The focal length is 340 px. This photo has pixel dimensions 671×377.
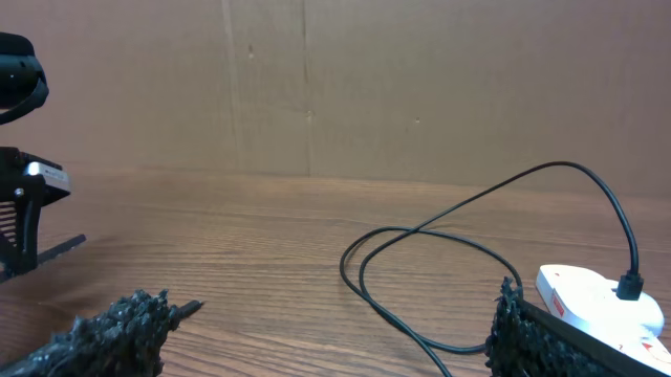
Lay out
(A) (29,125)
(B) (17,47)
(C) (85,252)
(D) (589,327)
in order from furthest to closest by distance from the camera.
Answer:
(A) (29,125), (C) (85,252), (B) (17,47), (D) (589,327)

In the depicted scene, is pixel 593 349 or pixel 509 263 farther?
pixel 509 263

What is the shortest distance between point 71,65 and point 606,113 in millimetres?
967

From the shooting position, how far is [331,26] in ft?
1.822

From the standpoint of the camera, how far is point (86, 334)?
0.218ft

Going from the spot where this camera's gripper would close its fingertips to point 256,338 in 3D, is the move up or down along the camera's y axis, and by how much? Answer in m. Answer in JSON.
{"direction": "down", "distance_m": 0.107}

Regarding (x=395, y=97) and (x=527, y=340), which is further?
(x=395, y=97)

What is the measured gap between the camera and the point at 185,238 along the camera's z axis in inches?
18.60

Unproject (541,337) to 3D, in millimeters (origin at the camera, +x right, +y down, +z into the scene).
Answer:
(46, 33, 74)

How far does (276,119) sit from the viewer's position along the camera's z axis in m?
0.634

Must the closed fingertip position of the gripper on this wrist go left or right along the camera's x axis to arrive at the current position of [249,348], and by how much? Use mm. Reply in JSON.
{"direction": "left", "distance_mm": 75}

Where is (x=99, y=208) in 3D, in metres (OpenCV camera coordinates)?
(-0.385, 0.037, 0.557)

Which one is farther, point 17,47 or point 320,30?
point 320,30

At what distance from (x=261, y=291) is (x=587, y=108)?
556 millimetres

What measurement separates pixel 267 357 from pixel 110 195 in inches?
18.72

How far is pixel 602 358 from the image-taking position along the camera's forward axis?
2.37 inches

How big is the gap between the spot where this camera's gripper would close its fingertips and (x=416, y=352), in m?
0.243

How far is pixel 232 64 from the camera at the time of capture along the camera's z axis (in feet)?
2.002

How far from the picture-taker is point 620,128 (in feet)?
1.738

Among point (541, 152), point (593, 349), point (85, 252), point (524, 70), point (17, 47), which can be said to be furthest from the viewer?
point (541, 152)

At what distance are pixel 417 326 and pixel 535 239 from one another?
0.237 m

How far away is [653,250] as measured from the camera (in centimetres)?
42.2

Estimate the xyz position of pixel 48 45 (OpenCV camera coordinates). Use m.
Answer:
(-0.559, -0.278, 0.664)

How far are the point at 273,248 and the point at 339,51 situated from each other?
34.2 centimetres

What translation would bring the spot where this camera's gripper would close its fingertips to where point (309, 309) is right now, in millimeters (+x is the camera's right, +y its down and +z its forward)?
(-23, 91, 252)

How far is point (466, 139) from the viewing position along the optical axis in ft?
1.909

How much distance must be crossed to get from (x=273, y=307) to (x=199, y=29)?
50.3cm
